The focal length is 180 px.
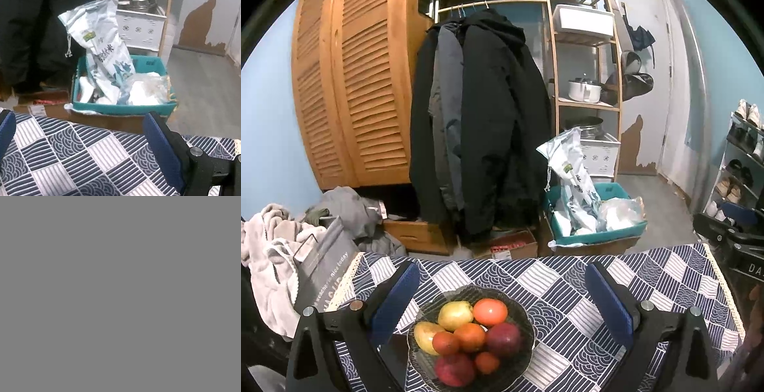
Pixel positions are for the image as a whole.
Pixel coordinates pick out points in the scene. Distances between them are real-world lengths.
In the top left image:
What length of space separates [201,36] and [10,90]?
1664 mm

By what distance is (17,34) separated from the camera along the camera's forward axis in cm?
50.0

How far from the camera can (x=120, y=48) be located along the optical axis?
2.240ft

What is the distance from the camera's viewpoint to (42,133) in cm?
42.2

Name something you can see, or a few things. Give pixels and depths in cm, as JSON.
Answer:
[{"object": "teal crate", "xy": [117, 107], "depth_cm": 58.3}]

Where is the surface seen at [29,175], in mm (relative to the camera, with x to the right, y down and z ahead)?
(-182, 176, 341)

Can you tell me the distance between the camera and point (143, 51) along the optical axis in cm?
80.7

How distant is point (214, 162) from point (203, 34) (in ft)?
5.86

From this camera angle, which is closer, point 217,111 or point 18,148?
point 18,148

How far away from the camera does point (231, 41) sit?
1596 mm

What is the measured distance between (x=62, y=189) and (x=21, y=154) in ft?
0.41

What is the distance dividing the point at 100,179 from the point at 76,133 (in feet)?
0.43

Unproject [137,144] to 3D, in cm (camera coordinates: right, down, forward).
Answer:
(4.5, 11.6, 45.4)

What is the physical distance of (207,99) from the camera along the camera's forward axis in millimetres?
1224

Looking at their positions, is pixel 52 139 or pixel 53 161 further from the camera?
pixel 52 139

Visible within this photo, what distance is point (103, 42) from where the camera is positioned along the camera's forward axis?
616mm

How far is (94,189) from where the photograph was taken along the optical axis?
1.234ft

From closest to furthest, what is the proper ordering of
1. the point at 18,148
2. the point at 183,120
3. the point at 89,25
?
the point at 18,148 < the point at 89,25 < the point at 183,120
